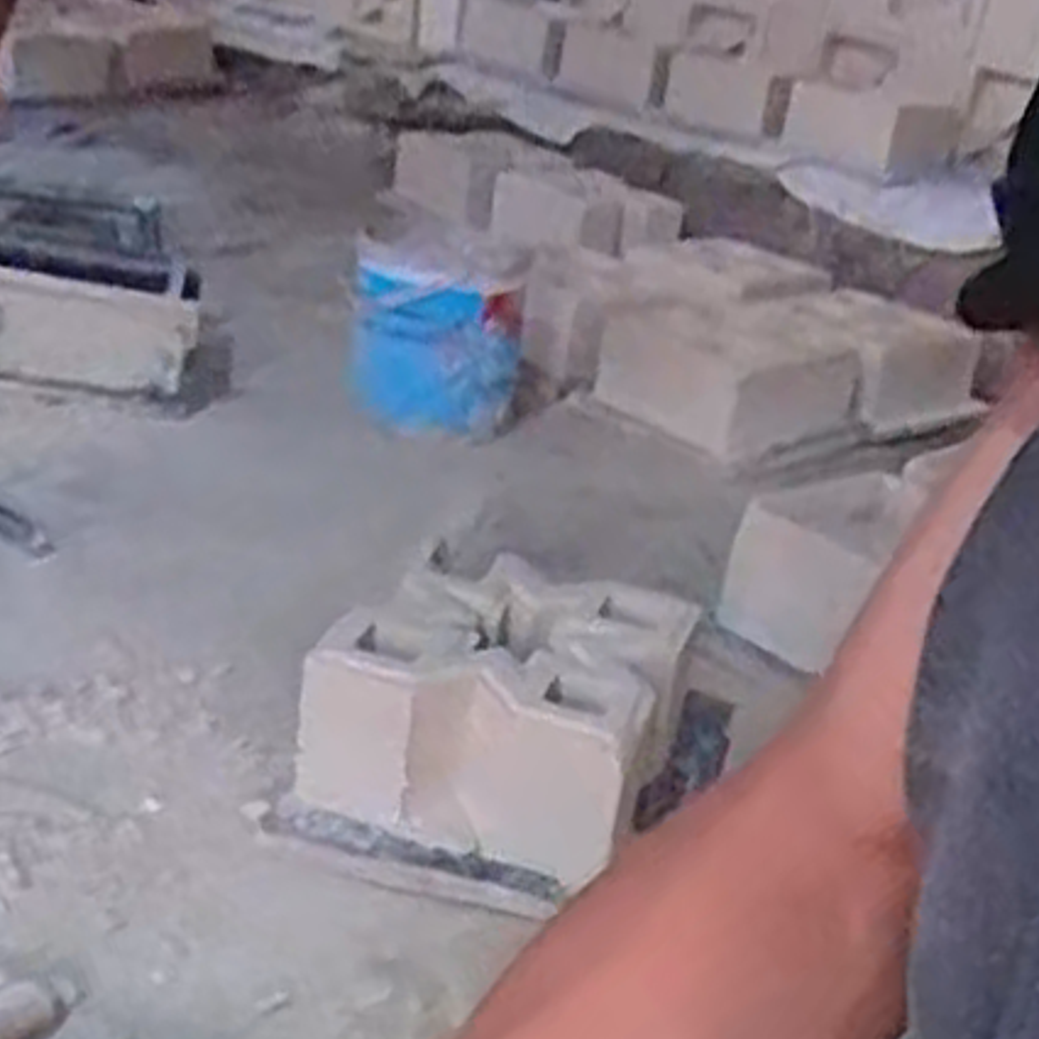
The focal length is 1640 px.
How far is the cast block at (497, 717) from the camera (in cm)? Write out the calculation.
Endpoints: (310, 653), (662, 766)
Actual span ≈ 23.6 cm
Span in the image = √((662 - 310)² + (766 - 653)²) = 370 px
Distance = focal length · actual span / span in the image = 1640 · 23.6 / 370 = 104.6 cm
